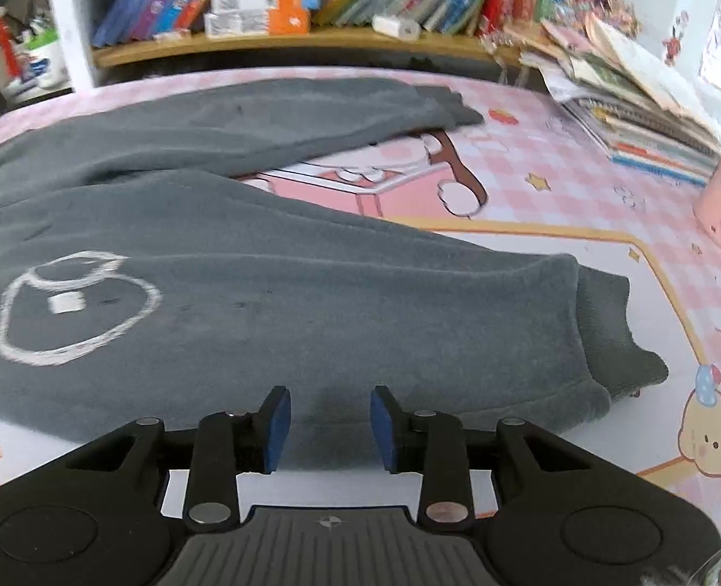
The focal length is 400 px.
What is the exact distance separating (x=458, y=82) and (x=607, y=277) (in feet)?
1.227

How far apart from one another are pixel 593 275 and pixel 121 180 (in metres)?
0.345

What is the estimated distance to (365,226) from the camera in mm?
256

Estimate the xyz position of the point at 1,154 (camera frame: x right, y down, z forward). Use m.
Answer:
(-0.384, -0.155, 0.286)

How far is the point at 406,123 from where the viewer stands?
357mm

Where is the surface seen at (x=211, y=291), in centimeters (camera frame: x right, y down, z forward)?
(-8.5, -0.1, 21.9)

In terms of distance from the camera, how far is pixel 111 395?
171mm

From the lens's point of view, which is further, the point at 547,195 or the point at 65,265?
the point at 547,195

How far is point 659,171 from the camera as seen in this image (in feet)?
1.323

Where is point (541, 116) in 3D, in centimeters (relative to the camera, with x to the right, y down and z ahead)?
(23.7, -22.6, 44.7)

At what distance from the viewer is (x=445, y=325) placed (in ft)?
0.713

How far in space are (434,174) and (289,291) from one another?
0.174m

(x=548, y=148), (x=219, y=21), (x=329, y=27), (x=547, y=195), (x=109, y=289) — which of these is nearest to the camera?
(x=109, y=289)

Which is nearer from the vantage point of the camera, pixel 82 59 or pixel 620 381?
pixel 620 381

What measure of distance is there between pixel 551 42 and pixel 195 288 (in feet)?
1.847

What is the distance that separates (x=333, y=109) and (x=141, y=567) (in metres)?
0.388

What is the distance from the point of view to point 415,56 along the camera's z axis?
70.2 centimetres

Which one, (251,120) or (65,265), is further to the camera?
(251,120)

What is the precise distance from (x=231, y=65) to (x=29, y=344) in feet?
1.667

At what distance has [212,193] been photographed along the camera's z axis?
0.254 m

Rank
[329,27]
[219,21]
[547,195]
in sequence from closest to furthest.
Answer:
[547,195] < [219,21] < [329,27]

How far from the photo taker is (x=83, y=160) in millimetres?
288

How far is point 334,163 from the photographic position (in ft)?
1.060
